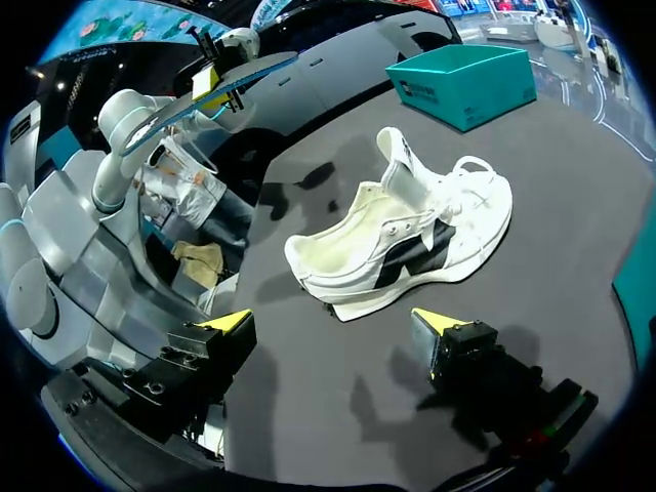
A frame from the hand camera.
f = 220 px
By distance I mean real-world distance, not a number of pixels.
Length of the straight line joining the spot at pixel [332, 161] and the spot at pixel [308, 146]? 28.5 cm
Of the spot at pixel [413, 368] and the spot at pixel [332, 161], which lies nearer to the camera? the spot at pixel [413, 368]
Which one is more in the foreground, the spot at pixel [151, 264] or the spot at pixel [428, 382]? the spot at pixel [428, 382]
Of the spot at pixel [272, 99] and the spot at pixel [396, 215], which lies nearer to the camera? the spot at pixel [396, 215]
